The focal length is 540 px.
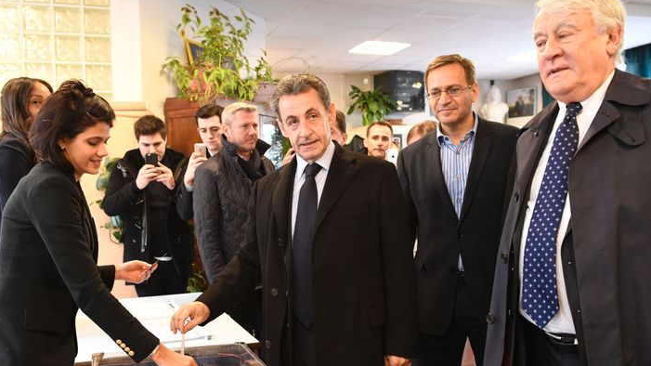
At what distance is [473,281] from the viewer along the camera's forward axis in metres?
2.10

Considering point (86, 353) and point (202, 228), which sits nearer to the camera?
point (86, 353)

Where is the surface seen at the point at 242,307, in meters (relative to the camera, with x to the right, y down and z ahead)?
(-0.44, 0.67, 2.87)

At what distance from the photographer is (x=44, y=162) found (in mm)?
1525

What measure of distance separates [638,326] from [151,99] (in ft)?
14.1

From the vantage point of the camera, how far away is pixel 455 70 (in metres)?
2.29

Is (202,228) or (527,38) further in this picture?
(527,38)

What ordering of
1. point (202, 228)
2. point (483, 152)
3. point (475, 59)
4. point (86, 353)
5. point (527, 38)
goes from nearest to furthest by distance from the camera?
point (86, 353) < point (483, 152) < point (202, 228) < point (527, 38) < point (475, 59)

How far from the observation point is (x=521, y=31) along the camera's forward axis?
24.5 feet

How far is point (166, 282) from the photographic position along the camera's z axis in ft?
11.0

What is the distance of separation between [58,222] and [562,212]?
1.37 meters

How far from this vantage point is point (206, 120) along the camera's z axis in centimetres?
336

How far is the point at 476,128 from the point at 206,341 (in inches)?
53.5

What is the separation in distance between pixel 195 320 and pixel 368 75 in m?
9.68

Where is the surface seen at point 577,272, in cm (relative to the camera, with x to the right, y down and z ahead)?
(65, 23, 139)

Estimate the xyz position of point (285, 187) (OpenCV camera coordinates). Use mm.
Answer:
(-136, 14, 1833)

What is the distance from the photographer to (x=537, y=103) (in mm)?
11446

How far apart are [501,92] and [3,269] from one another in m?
11.8

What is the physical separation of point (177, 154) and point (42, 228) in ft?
7.59

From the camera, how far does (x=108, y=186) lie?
11.5 ft

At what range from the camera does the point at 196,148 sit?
3363mm

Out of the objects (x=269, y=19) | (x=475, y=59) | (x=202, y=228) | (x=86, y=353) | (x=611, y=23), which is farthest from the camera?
(x=475, y=59)

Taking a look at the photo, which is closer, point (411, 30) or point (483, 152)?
point (483, 152)
